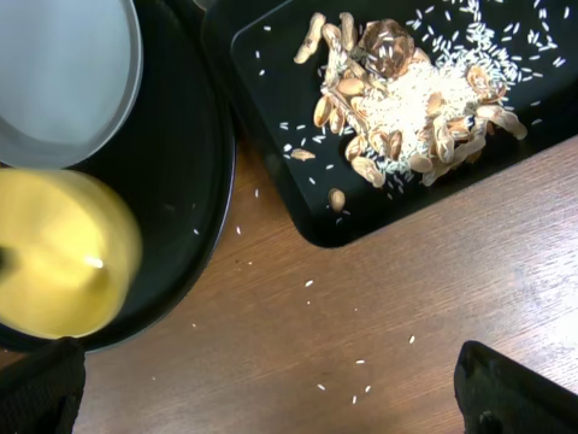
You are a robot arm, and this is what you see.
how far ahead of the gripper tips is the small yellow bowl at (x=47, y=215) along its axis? 15.4 centimeters ahead.
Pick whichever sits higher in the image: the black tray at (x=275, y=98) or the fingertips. The black tray at (x=275, y=98) is higher in the image.
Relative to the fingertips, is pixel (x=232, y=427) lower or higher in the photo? In the photo, pixel (x=232, y=427) appears lower than the fingertips.
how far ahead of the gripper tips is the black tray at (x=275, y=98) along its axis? 23.9 centimeters ahead.
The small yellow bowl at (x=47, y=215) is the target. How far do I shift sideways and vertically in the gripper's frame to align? The sideways and vertical offset from the gripper's axis to the small yellow bowl at (x=47, y=215) is 14.2 centimeters to the left and 3.2 centimeters down.
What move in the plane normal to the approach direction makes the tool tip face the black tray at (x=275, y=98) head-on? The offset is 0.4 centimeters to the right and 2.9 centimeters up.
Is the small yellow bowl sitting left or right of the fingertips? Hmm, left.
